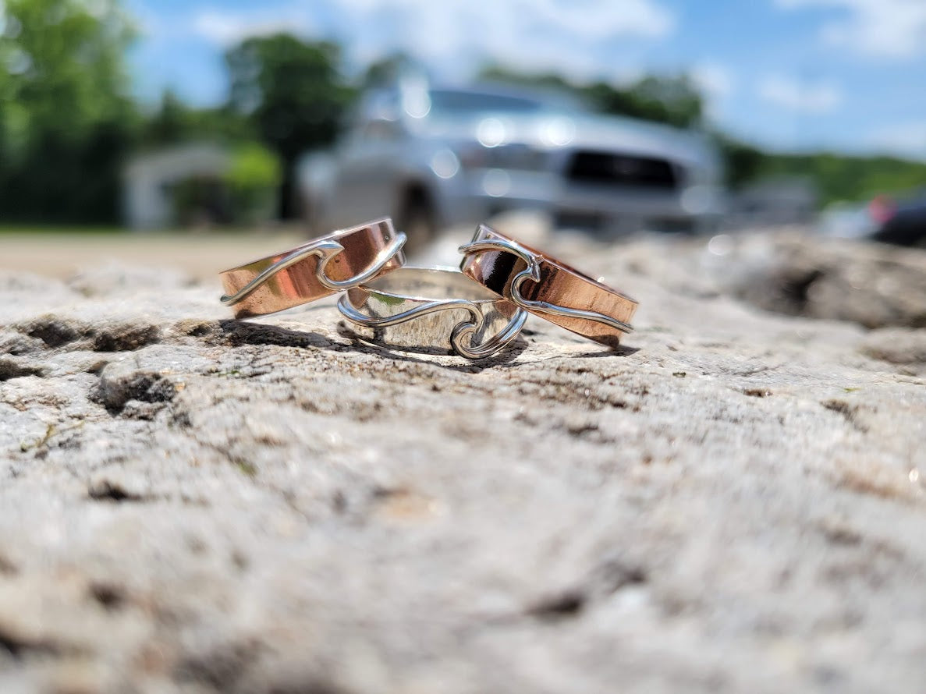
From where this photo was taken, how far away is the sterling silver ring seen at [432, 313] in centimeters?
12.7 centimeters.
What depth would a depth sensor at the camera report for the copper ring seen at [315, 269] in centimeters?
12.8 centimeters.
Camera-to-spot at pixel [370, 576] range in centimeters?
9.8 centimeters.
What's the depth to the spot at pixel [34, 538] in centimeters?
10.2 centimeters.
